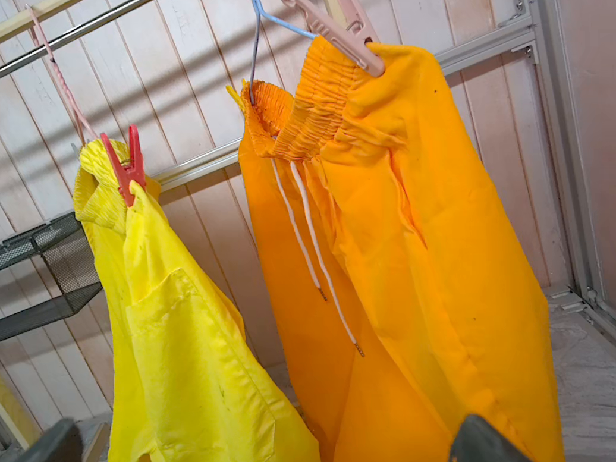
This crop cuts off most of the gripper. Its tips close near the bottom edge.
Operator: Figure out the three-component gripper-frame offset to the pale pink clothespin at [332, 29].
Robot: 0.036 m right, 0.072 m up, 0.212 m forward
